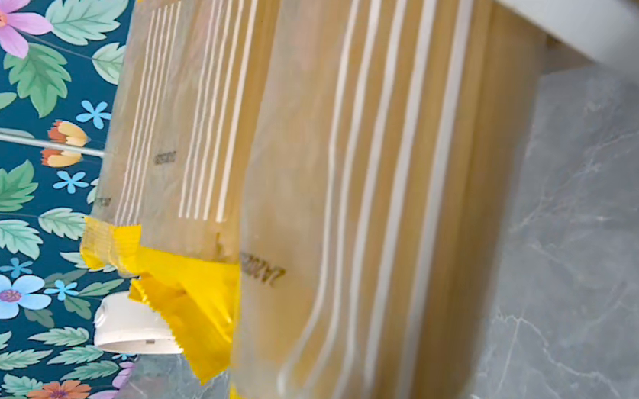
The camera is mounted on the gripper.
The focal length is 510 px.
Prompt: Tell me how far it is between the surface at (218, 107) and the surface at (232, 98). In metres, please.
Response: My estimate is 0.009 metres.

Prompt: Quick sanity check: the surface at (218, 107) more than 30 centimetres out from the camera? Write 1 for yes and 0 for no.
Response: 0

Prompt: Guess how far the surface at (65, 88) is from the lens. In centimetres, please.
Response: Close to 51.1 centimetres.

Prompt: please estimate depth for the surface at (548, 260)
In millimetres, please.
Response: Roughly 259 millimetres.

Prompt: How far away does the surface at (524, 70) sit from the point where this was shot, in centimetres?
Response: It's 6.7 centimetres away.

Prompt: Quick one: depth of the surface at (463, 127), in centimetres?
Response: Around 6.7 centimetres.

